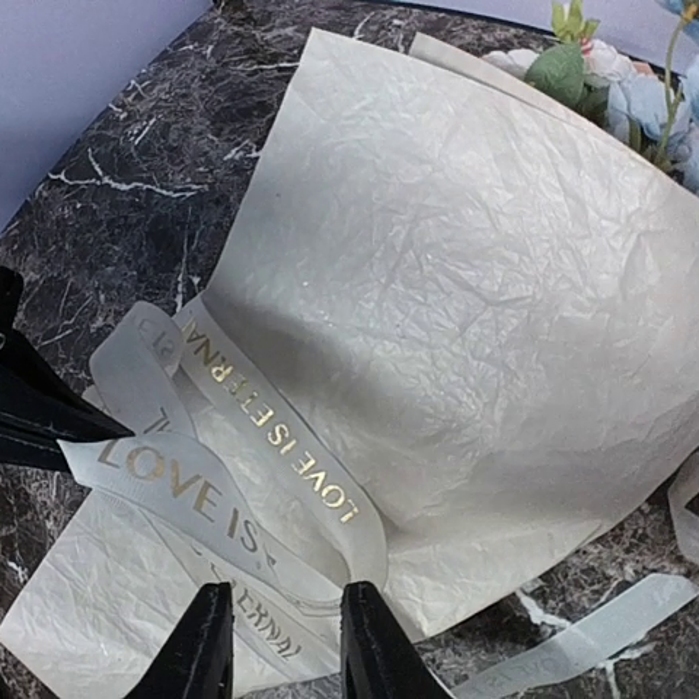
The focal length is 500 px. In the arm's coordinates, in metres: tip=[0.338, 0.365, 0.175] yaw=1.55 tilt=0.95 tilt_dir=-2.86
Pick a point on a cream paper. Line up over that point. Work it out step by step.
Cream paper: pixel (510, 324)
Where the gripper would land: (398, 583)
Gap right in the image ≈ 0.058 m
Gap up in the image ≈ 0.083 m
Image right, in the arm's axes = (cos(yaw), sin(yaw)) = (cos(1.55), sin(1.55)) = (0.021, 1.000)
Image up, in the arm's axes = (-sin(yaw), cos(yaw)) = (-1.000, 0.021)
Move = gap right · image right + gap up · image up = 0.058 · (0.021, 1.000) + 0.083 · (-1.000, 0.021) = (-0.082, 0.060) m
New position = tip + move = (0.338, 0.365) + (-0.082, 0.060) = (0.256, 0.425) m
Length of the move = √((-0.082)² + 0.060²) = 0.102 m
Already lined up (within 0.02 m)? 0.102 ≥ 0.02, so no
